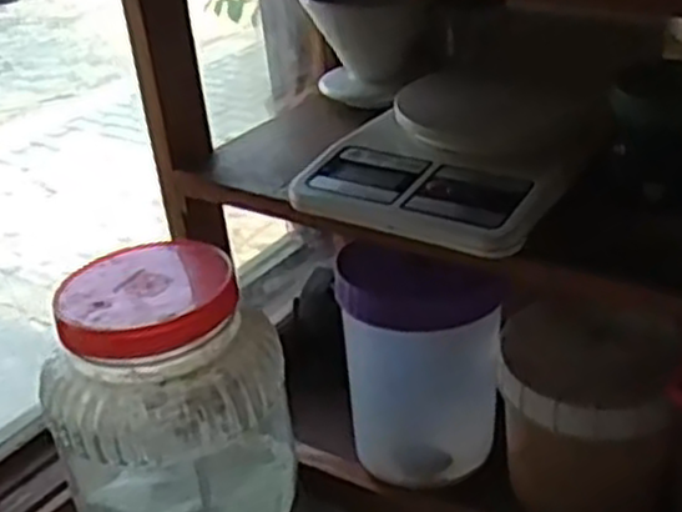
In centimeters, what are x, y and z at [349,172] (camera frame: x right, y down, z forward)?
(0.7, -5.4, 60.2)

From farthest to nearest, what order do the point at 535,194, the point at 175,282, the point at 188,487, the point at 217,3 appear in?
the point at 217,3
the point at 188,487
the point at 175,282
the point at 535,194

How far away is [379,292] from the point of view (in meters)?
0.633

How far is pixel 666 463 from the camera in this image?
1.913 ft

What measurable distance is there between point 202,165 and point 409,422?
248 millimetres

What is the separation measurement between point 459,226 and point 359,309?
127 mm

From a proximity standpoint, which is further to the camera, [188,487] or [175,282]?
[188,487]

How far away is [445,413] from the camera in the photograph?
2.247 feet

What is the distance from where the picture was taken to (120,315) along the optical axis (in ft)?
1.851

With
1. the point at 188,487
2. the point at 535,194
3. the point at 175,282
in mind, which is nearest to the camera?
the point at 535,194

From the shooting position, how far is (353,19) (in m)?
0.727

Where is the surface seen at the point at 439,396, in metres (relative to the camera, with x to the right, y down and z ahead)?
(0.075, 0.106, 0.686)

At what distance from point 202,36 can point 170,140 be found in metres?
1.203

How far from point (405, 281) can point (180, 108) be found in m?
0.210

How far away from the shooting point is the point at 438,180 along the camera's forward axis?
581 millimetres

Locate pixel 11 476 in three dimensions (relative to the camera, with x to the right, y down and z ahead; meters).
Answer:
(-0.261, 0.177, 0.777)

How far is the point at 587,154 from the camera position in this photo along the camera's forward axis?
21.78 inches

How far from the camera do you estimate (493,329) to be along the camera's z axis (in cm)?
67.1

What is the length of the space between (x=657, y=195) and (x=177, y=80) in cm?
35.0

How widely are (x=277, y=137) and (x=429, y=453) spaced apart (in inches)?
10.65

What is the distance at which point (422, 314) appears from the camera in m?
0.639

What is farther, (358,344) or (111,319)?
(358,344)
